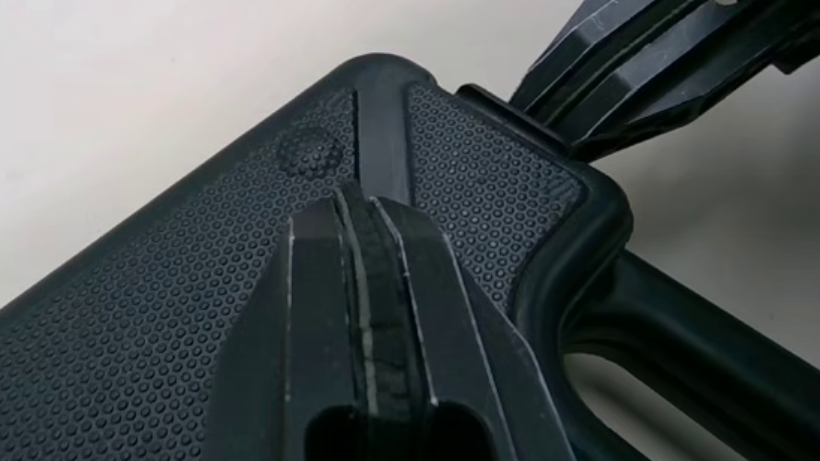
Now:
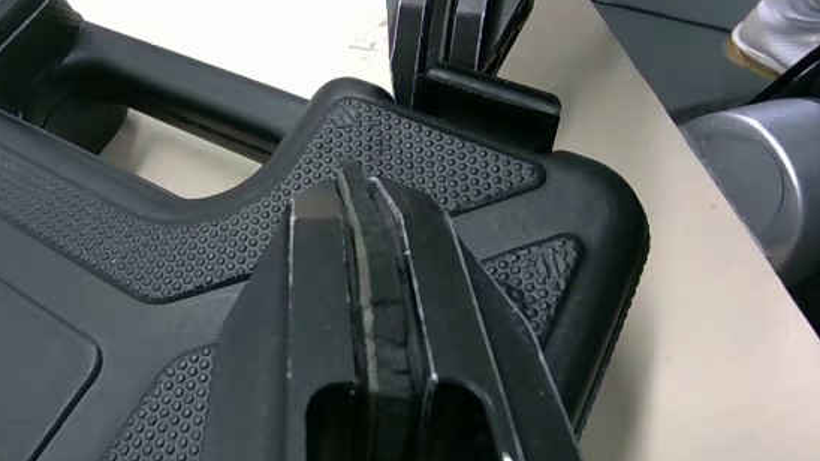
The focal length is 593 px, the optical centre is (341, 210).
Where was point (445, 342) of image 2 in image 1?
on the gripper
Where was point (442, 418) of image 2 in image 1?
on the gripper
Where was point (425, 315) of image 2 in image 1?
on the gripper
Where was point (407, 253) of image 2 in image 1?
on the gripper
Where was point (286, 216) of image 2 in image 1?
on the gripper
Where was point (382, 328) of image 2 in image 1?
on the gripper
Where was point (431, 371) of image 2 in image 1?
on the gripper
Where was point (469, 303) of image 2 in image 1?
on the gripper
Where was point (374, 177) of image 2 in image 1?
on the gripper
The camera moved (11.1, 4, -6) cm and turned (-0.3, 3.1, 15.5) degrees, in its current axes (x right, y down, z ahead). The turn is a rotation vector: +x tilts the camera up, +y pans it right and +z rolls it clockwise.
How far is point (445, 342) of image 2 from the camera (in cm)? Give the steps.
Match in image 1: it moves with the camera, so can't triangulate
Depth ≈ 5.8 cm
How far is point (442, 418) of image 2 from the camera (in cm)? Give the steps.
Match in image 1: it moves with the camera, so can't triangulate
Depth ≈ 5.6 cm
